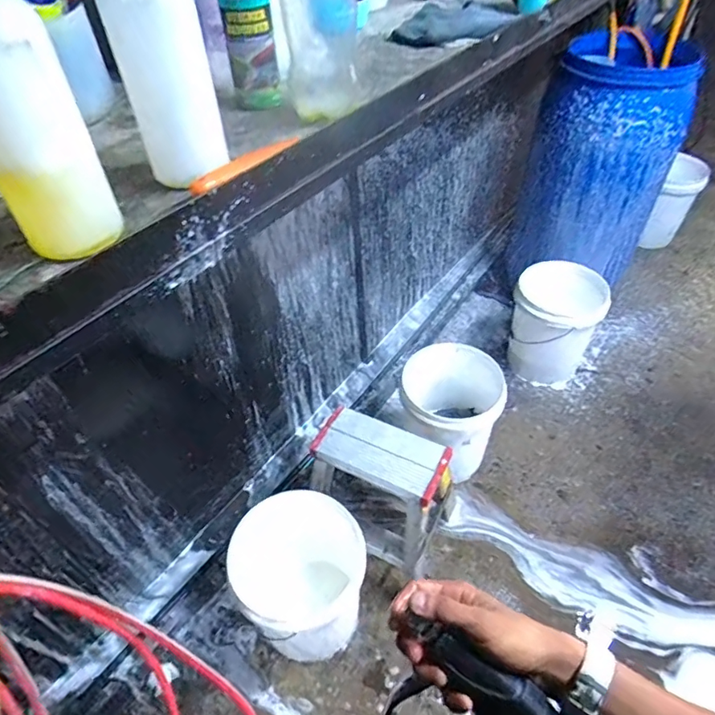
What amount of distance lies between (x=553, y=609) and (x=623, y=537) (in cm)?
30.9

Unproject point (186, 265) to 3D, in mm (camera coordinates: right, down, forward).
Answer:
(-169, -91, 501)

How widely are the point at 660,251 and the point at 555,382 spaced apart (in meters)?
1.02

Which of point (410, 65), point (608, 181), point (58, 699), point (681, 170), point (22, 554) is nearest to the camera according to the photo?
point (410, 65)

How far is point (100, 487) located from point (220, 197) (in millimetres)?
858

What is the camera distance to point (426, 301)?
206.7cm

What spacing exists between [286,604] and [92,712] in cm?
47.6

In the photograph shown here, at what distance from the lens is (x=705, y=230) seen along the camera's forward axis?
2.39m

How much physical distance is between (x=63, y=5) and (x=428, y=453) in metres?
1.03

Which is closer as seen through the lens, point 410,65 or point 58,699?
point 410,65

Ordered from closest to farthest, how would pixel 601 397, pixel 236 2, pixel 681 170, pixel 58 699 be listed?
pixel 236 2 < pixel 58 699 < pixel 601 397 < pixel 681 170

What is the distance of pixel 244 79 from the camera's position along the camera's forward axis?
0.68 metres

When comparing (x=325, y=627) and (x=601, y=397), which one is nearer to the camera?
(x=325, y=627)

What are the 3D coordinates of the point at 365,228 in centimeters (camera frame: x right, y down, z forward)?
(2.6, -39.9, 156.9)

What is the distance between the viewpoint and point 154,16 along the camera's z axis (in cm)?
46.0

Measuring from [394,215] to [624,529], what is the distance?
1.19 m

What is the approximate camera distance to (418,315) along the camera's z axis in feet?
6.75

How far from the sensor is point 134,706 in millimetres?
1206

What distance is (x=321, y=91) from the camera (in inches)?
28.44

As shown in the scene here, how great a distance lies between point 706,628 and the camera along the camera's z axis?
1285mm

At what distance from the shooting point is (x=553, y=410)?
1766 mm

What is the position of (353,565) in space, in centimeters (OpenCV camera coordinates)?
(-1.0, 55.0, 134.2)

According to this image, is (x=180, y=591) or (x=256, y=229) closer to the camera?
(x=256, y=229)
